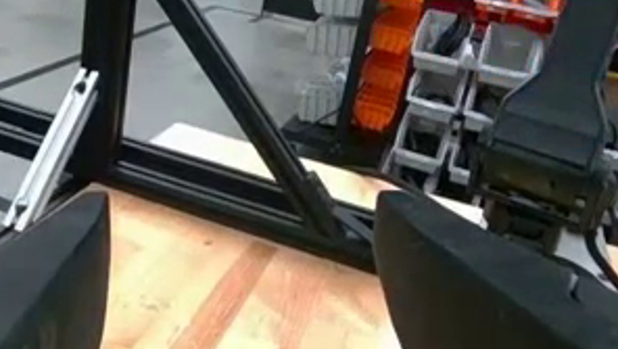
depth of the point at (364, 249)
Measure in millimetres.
It's roughly 576 millimetres from the lens.

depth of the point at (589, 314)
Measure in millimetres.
It's roughly 74 millimetres from the lens.

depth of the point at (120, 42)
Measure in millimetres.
It's roughly 544 millimetres from the lens.

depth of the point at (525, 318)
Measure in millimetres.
It's roughly 75 millimetres from the lens.

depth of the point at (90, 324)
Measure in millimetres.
It's roughly 89 millimetres from the lens.

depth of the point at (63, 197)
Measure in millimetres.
It's roughly 576 millimetres from the lens.

